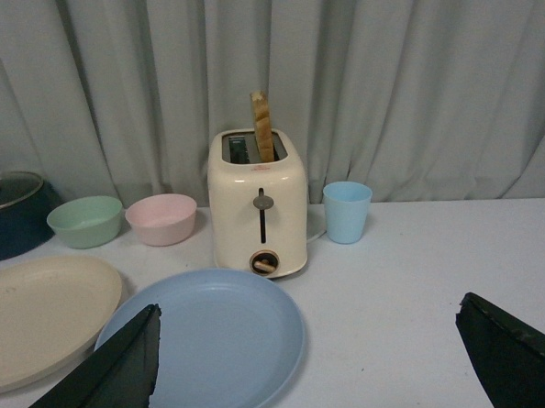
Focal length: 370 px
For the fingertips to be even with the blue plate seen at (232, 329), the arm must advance 22.8 centimeters.
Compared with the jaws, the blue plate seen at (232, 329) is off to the left.
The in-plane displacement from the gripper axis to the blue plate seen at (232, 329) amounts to 4.6 centimeters left and 24.6 centimeters down.
